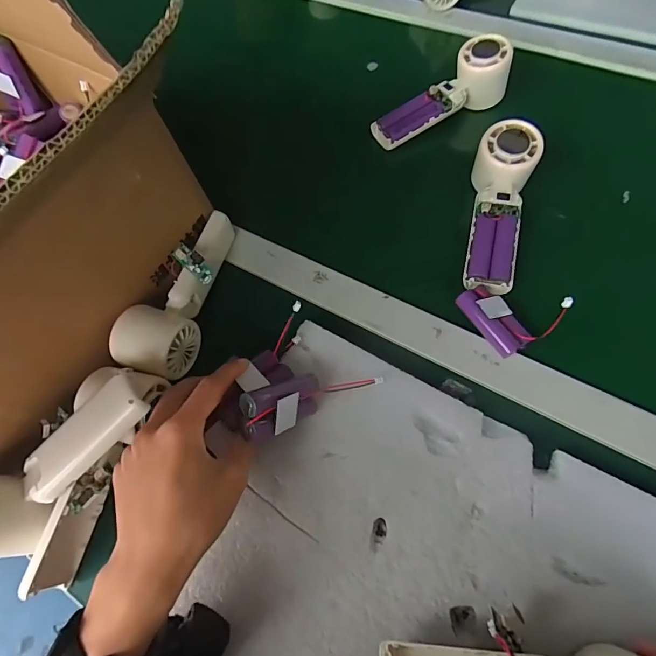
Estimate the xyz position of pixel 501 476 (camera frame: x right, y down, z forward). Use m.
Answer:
(0.129, 0.110, 0.305)

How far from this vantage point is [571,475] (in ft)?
0.979

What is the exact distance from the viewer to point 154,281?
376 millimetres

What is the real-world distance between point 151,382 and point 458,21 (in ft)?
2.000

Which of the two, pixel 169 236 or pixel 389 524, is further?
pixel 169 236

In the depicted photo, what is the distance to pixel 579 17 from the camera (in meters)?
0.546

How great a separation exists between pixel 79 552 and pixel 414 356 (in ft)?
1.020

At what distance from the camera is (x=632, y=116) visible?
45.9cm

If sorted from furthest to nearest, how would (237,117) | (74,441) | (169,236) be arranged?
(237,117)
(169,236)
(74,441)

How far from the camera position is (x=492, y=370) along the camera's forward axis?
349 millimetres

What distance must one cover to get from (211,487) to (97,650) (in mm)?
94

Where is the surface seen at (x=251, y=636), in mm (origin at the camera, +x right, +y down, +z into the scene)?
(-53, 211, 281)

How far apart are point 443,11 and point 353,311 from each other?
18.65 inches

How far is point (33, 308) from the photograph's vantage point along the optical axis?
0.283 m

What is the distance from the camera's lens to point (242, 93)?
49.5 cm

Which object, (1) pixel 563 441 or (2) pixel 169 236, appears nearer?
(1) pixel 563 441

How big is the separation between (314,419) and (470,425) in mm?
123

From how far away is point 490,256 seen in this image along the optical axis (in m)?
0.381

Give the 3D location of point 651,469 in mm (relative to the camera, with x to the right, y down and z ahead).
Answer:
(237, 104, 301)

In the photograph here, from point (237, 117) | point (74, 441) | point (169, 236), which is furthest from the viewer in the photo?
point (237, 117)

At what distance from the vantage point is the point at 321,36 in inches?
22.26

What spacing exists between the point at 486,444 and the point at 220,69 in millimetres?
494
